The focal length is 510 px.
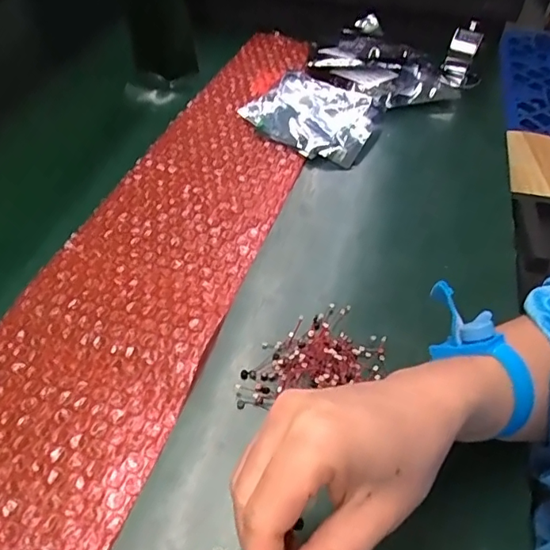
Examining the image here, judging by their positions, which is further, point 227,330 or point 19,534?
point 227,330

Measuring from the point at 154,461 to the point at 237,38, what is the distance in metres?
0.555

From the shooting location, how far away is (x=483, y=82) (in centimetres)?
62.3

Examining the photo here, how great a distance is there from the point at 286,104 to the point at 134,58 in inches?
7.01

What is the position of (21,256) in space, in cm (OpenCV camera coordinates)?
(-29.2, -2.1, 58.3)

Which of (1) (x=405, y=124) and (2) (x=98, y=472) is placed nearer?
(2) (x=98, y=472)

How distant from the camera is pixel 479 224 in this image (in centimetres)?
41.1

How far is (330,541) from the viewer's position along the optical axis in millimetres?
168

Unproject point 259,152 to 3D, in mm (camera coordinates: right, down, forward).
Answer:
(-14, -113, 467)

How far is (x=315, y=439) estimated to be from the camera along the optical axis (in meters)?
0.163

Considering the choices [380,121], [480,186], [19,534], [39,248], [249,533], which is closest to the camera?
[249,533]

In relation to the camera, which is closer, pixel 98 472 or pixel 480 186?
pixel 98 472

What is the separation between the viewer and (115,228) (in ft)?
1.309

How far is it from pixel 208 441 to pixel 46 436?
91mm

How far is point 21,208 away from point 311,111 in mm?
346

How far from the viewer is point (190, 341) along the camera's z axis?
1.052 ft

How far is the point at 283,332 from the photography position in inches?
13.33

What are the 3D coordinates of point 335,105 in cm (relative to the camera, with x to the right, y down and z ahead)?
(6.0, -16.7, 49.8)

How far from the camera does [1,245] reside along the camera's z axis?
58.7 centimetres

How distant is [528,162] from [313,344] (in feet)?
2.998

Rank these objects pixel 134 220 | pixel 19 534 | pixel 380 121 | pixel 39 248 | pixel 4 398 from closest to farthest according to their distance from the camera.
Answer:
pixel 19 534 < pixel 4 398 < pixel 134 220 < pixel 380 121 < pixel 39 248

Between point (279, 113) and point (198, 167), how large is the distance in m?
0.111

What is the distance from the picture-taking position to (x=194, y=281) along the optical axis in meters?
0.364
